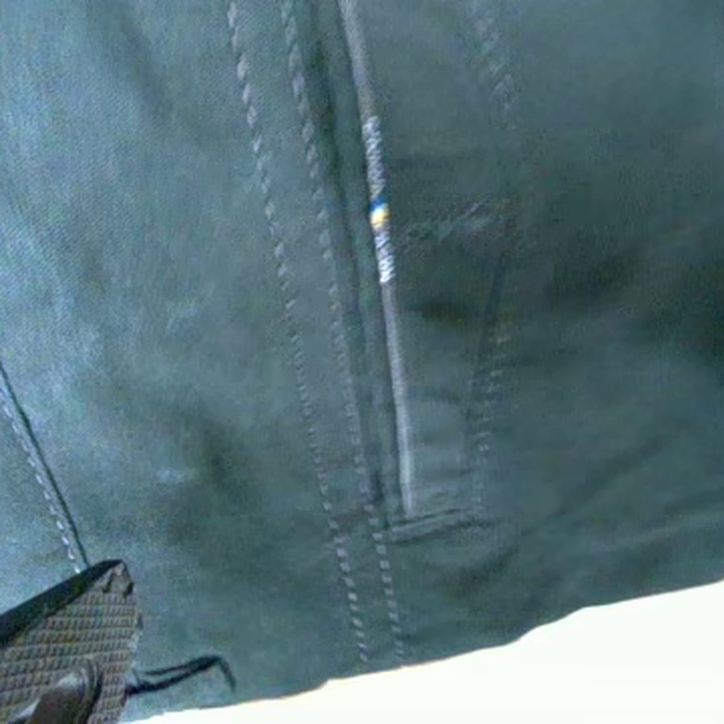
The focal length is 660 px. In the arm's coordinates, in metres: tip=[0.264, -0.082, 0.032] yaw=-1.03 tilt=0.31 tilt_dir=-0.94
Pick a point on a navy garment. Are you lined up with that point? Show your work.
Navy garment: at (409, 314)
Spot straight below the gripper: (386, 440)
Offset right in the picture ≈ 0.007 m
Offset up in the picture ≈ 0.026 m
Picture right, in the arm's axes = (cos(yaw), sin(yaw)) = (cos(-1.03), sin(-1.03)) = (0.515, -0.857)
Picture up, in the arm's axes = (-sin(yaw), cos(yaw)) = (0.857, 0.515)
Move = offset right × picture right + offset up × picture up = 0.007 × (0.515, -0.857) + 0.026 × (0.857, 0.515) = (0.026, 0.007) m
New position = tip + move = (0.264, -0.082) + (0.026, 0.007) = (0.290, -0.075) m
Distance to move = √(0.026² + 0.007²) = 0.027 m
Lined up (within 0.02 m)? 0.027 ≥ 0.02, so no
